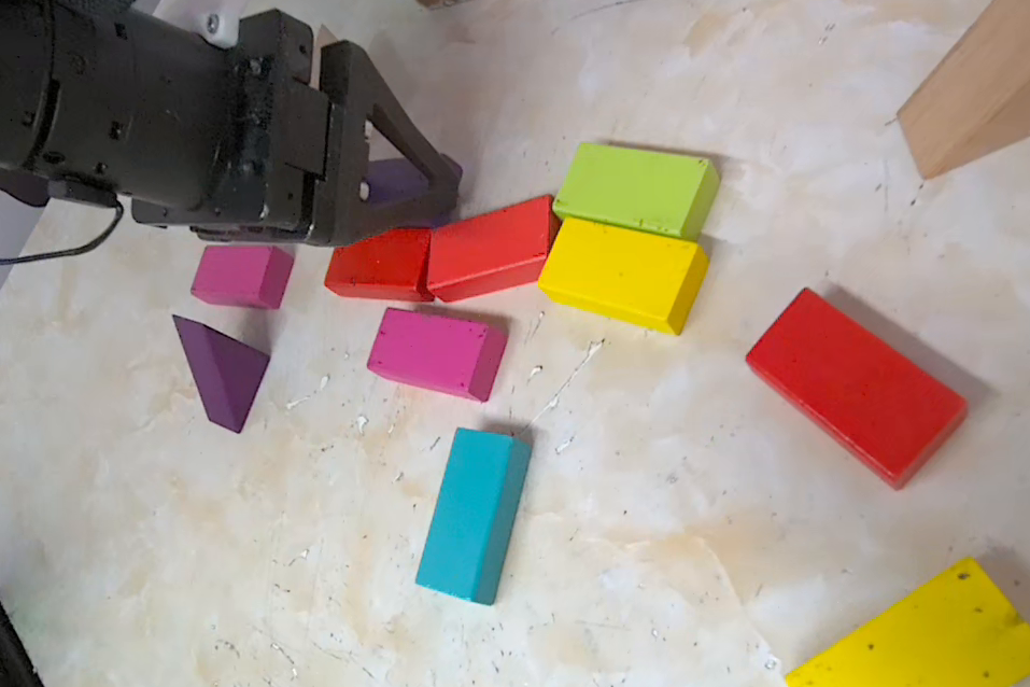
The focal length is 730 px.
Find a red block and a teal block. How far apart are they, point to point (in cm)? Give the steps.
Red block: pixel (830, 366), depth ≈ 23.1 cm
Teal block: pixel (485, 461), depth ≈ 28.4 cm
Difference across the image ≈ 11.7 cm
Depth difference = 28.4 − 23.1 = 5.3 cm
Straight-line distance = √(difference across the image² + depth difference²) = √(11.7² + 5.3²) = 12.8 cm
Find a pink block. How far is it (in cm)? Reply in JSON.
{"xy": [442, 353], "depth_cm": 30.8}
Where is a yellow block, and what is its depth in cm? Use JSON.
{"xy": [951, 645], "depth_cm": 19.6}
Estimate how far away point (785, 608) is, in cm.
23.3
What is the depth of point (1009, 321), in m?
0.224
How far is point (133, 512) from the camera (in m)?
0.409
